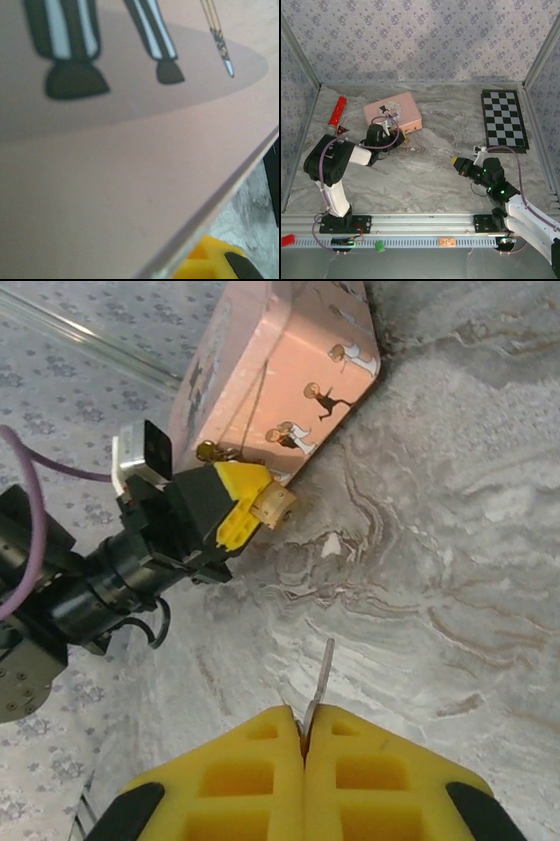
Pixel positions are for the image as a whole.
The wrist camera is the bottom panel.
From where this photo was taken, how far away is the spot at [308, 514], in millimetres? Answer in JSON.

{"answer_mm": 354}

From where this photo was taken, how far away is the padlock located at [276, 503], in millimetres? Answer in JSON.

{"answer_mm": 333}

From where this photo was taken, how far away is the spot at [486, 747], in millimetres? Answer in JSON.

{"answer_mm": 176}

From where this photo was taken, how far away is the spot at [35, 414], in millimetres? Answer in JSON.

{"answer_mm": 771}

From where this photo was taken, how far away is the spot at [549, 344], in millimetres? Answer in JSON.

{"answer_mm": 205}

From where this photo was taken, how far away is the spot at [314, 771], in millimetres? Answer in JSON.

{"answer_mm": 67}

